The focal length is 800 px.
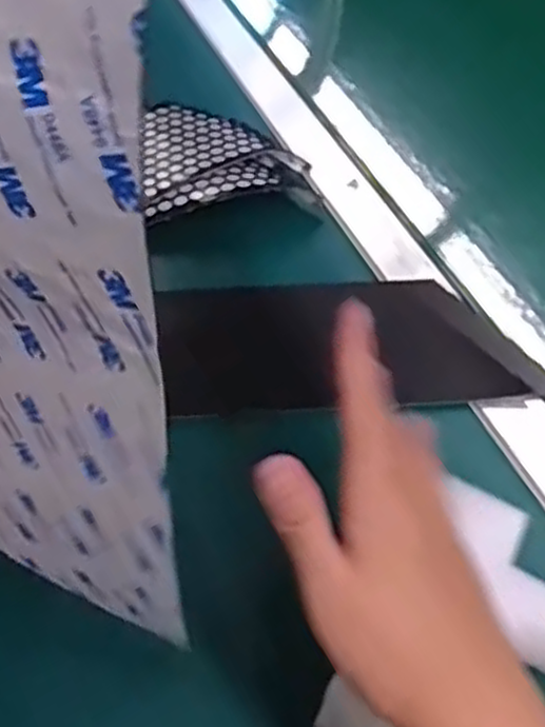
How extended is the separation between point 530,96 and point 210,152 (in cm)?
103.9

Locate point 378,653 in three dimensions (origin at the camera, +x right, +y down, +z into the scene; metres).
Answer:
(0.032, 0.090, 0.264)

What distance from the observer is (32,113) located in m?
0.145

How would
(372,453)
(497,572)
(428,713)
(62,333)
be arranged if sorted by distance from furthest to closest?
1. (497,572)
2. (372,453)
3. (428,713)
4. (62,333)

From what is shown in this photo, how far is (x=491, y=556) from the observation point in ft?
1.276

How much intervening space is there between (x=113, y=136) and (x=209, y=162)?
438 millimetres

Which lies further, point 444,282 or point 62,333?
point 444,282

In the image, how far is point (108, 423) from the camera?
220mm

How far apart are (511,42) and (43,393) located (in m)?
1.331

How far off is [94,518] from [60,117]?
0.509ft

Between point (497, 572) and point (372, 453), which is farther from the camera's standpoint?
point (497, 572)

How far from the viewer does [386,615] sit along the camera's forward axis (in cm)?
26.8

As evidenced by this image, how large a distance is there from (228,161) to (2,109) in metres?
0.434

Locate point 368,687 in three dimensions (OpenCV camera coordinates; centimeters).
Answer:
(2.9, 10.0, 26.3)

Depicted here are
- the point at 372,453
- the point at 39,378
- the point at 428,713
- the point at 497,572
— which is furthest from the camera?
the point at 497,572

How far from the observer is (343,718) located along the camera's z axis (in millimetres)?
342

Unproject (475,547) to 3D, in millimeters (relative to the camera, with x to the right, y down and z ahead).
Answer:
(92, 83, 389)

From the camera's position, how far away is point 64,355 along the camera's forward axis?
20.5cm

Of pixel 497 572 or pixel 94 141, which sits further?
pixel 497 572

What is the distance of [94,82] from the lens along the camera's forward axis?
0.448ft

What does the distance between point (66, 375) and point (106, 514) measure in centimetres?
6.5

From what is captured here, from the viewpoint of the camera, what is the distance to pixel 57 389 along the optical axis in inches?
8.64

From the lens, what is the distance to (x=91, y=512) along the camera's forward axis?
0.262 meters
